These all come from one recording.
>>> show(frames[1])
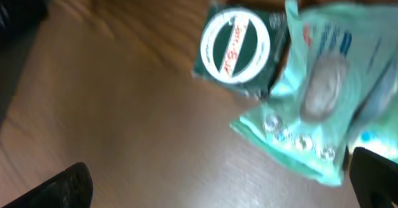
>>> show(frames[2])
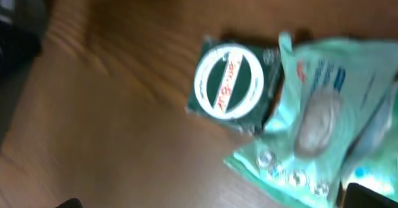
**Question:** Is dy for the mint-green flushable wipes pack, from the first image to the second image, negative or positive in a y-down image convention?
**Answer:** Positive.

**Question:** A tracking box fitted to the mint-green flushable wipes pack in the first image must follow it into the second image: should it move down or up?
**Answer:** Down.

